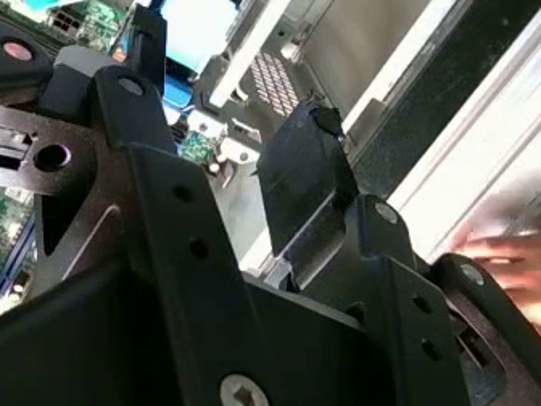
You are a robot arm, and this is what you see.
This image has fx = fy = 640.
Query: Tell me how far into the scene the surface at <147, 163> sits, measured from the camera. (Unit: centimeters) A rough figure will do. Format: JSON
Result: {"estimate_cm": 9}
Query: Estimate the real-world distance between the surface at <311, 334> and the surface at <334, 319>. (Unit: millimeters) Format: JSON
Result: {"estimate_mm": 7}
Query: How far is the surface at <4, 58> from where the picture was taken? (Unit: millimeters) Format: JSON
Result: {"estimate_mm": 95}
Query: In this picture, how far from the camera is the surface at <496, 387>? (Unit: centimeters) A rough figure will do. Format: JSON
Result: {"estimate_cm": 11}
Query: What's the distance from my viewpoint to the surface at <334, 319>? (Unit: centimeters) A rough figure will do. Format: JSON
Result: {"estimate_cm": 10}
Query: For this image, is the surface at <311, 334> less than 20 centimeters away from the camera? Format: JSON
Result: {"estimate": true}
